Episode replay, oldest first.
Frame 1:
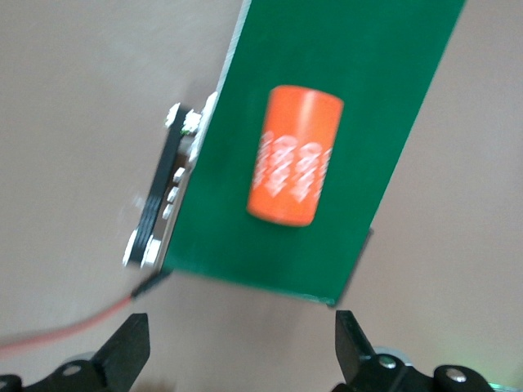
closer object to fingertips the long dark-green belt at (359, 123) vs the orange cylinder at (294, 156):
the orange cylinder
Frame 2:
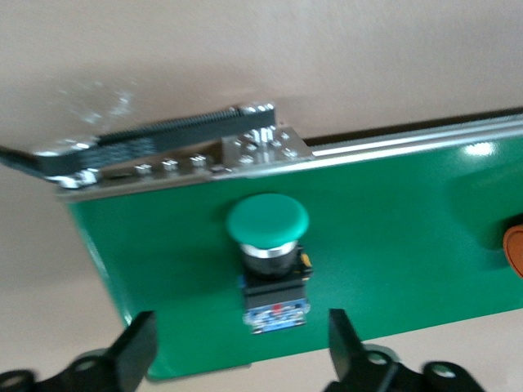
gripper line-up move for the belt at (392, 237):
right 9 centimetres, up 4 centimetres
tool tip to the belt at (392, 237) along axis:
3 centimetres
